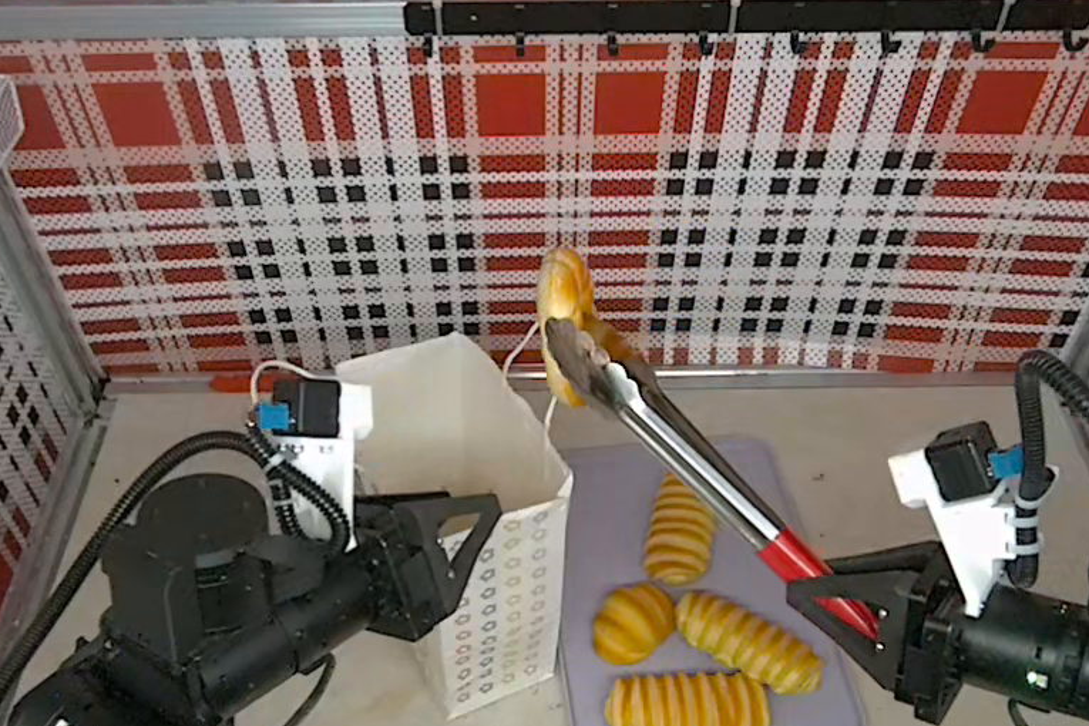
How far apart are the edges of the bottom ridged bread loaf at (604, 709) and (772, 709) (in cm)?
14.9
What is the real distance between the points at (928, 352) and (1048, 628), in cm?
78.9
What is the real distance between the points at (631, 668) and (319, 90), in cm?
62.0
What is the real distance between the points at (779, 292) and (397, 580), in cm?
80.6
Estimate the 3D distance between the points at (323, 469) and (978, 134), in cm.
80.6
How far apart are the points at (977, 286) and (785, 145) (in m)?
0.309
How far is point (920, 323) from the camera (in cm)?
122.5
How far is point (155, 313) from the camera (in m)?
1.207
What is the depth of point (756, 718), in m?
0.923
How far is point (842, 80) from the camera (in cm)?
99.1
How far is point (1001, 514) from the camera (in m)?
0.526
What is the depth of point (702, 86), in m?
1.001
